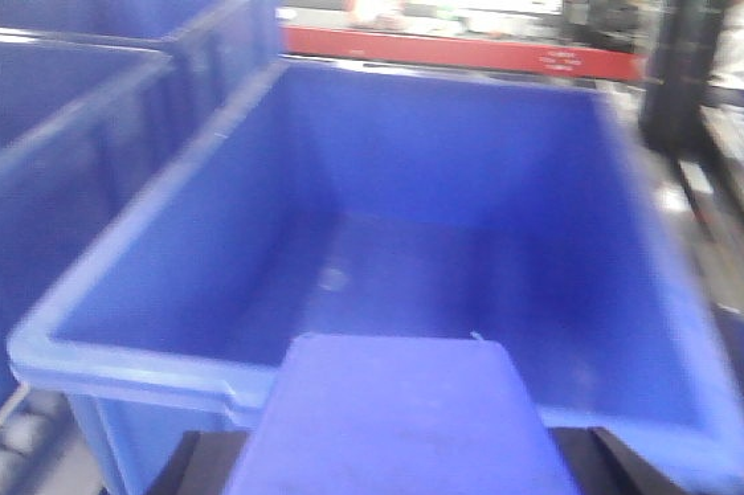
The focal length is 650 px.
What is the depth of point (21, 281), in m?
0.524
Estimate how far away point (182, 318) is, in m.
0.501
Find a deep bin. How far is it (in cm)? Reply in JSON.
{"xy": [348, 201], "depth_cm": 78.3}
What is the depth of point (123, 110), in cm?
63.8
